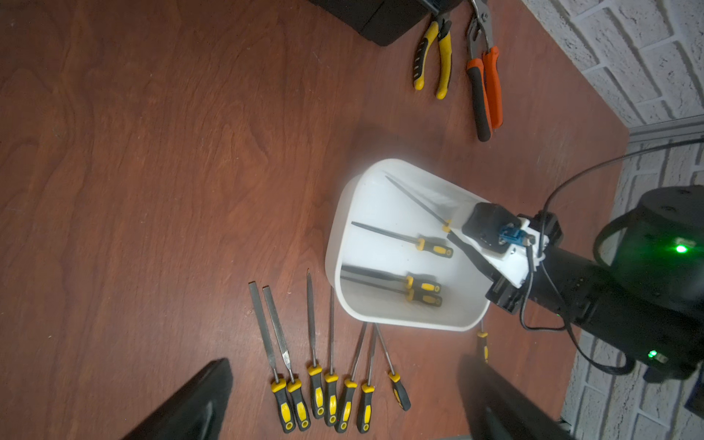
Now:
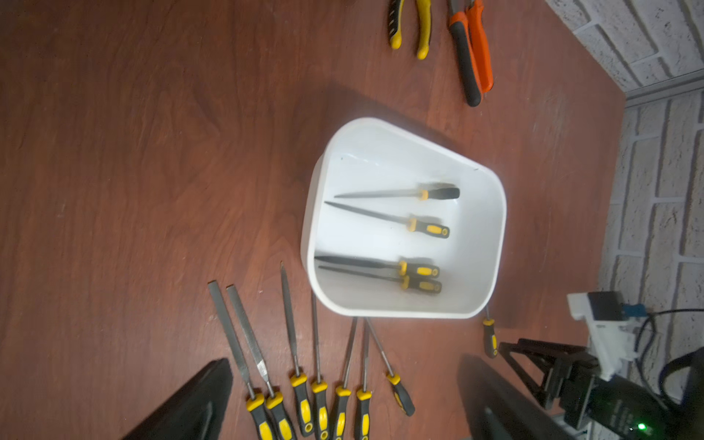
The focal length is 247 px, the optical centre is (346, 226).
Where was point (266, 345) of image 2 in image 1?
[290, 338]
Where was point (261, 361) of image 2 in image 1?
[285, 351]
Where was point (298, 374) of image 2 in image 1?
[315, 365]
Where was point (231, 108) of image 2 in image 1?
[278, 139]
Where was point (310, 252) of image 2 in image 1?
[337, 265]
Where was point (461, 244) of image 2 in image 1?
[462, 265]
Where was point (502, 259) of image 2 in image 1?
hidden
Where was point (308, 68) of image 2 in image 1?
[342, 105]
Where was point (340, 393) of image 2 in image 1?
[348, 384]
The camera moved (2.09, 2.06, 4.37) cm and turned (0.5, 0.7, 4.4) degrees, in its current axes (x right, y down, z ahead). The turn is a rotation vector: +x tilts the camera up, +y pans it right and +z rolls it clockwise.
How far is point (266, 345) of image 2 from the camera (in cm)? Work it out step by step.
In image 1: (290, 338)
Lens distortion: small, but non-square pixels can throw off triangulation
Depth by eye: about 25.3 cm
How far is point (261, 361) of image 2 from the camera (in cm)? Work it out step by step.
In image 1: (285, 351)
Lens distortion: small, but non-square pixels can throw off triangulation
Depth by eye: about 24.6 cm
